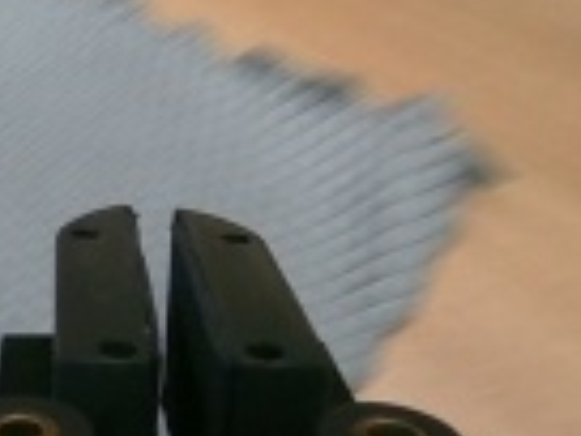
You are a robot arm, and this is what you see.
Question: The point at (578, 314) or the point at (177, 237), which one's closer?
[A] the point at (177, 237)
[B] the point at (578, 314)
Answer: [A]

Question: For this image, determine the depth of the point at (506, 335).
[A] 2 cm
[B] 4 cm
[C] 17 cm
[D] 8 cm
Answer: [C]

Question: does the point at (83, 138) sit further than 10 cm away from the lens
[A] Yes
[B] No
Answer: [A]

